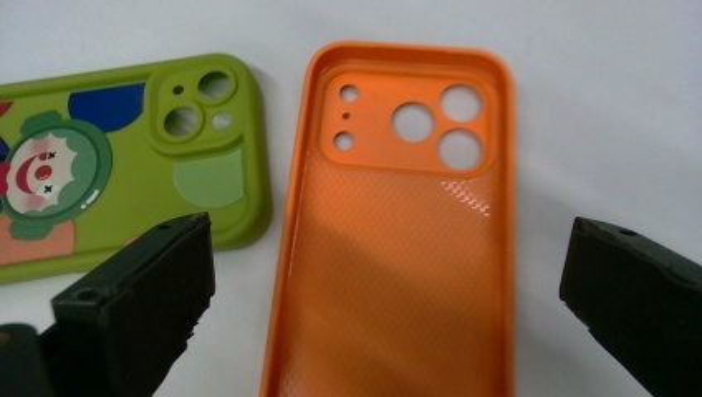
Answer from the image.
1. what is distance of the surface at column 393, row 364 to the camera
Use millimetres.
115mm or so.
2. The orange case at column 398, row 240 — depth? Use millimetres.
I'd say 125mm.
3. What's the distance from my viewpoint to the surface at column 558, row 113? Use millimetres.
Around 134mm.
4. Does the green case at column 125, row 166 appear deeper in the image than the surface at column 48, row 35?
no
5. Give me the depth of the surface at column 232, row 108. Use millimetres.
130mm from the camera.
